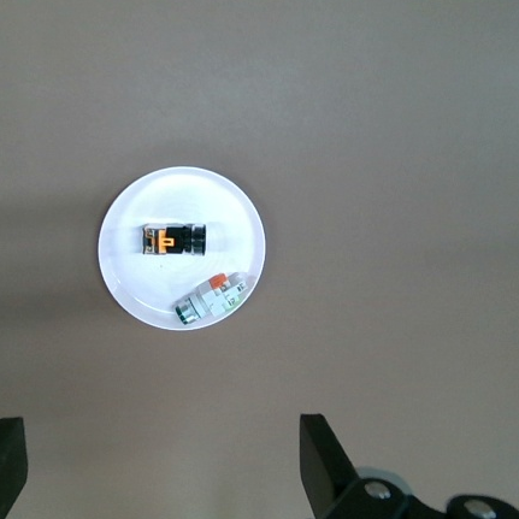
the white plate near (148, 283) L/R of the fingertips - Left.
end effector approach offset of the white plate - 371 millimetres.
